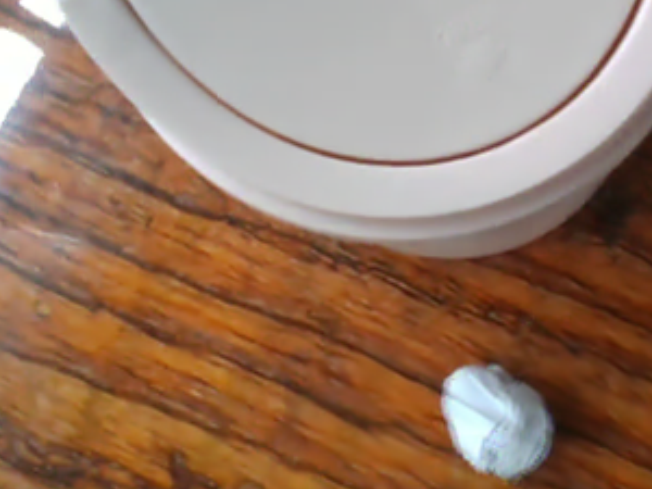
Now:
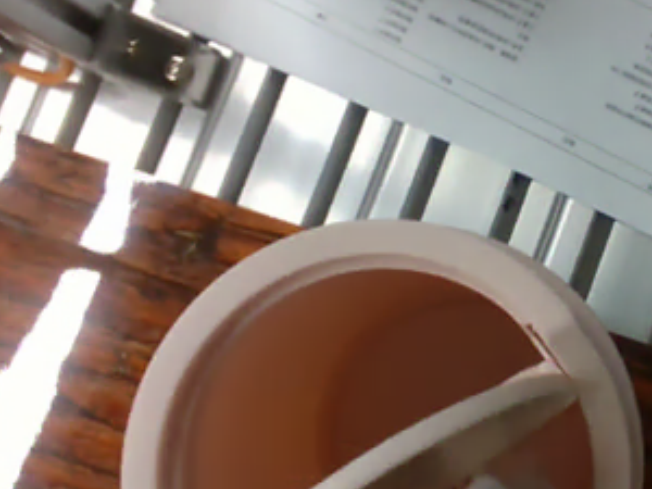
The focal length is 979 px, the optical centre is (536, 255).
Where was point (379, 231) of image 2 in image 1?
out of view
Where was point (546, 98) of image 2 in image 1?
out of view
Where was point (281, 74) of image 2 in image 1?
out of view
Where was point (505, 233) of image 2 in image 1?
out of view
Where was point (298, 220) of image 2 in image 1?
out of view
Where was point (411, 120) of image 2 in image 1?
out of view
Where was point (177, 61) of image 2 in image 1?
out of view
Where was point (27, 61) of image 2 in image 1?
out of view
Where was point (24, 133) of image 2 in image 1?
out of view
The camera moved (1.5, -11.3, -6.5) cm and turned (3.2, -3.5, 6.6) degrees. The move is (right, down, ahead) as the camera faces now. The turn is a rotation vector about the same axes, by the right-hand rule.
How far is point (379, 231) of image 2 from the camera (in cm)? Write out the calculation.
Match in image 1: out of view, so can't triangulate
Estimated depth ≈ 25.0 cm
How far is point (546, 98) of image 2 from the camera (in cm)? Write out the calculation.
Match in image 1: out of view, so can't triangulate
Estimated depth ≈ 42.0 cm
